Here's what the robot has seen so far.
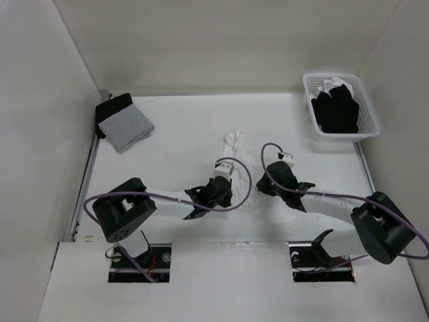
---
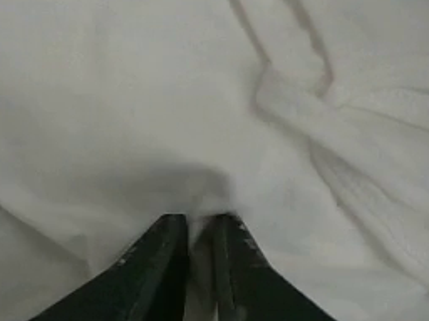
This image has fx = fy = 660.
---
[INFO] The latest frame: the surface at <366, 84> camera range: 163 mm
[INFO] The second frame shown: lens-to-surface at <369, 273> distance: 166 mm
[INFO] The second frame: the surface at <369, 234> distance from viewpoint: 165 mm
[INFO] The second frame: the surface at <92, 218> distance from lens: 148 mm
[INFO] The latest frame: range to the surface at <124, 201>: 150 mm
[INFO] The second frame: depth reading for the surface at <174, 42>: 155 mm
